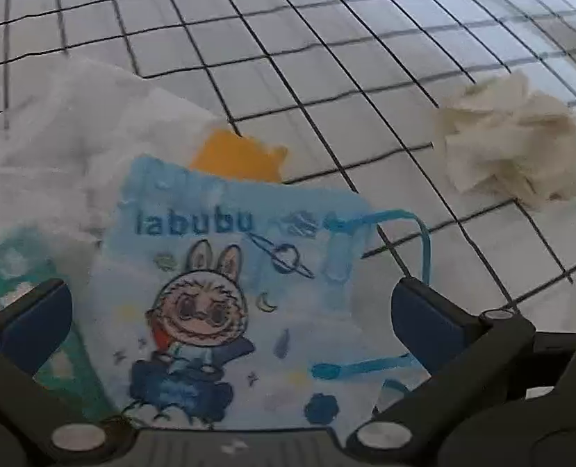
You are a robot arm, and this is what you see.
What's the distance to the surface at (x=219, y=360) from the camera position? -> Depth: 0.151m.
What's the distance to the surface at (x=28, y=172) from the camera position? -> Depth: 0.217m.
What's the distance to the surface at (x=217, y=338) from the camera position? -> Depth: 0.153m.
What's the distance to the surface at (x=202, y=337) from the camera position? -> Depth: 0.152m.
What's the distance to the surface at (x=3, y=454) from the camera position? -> Depth: 0.055m.
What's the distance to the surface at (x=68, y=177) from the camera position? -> Depth: 0.218m.
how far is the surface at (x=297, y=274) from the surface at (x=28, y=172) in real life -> About 0.137m apart.
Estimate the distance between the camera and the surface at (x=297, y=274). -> I'd estimate 0.166m.
